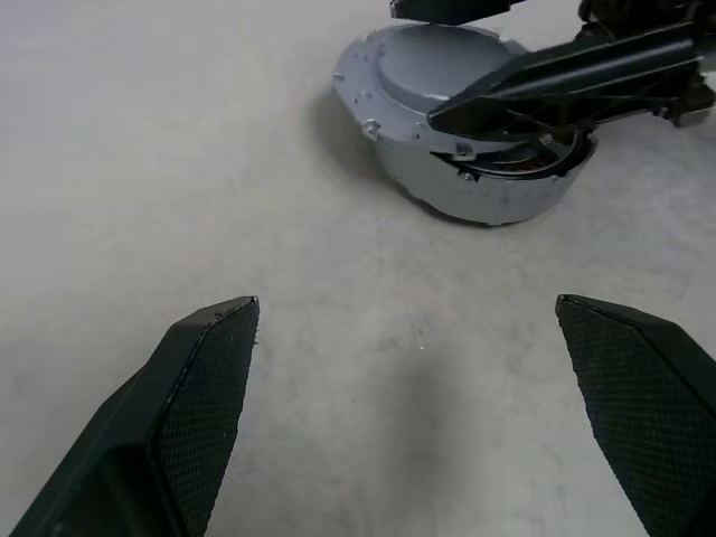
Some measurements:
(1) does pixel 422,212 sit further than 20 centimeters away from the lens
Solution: no
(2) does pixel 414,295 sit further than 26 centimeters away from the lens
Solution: no
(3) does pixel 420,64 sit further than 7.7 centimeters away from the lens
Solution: yes
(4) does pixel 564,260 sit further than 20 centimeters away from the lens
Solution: no
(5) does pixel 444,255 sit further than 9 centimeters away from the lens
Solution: yes
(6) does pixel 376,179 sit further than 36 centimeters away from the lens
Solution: no
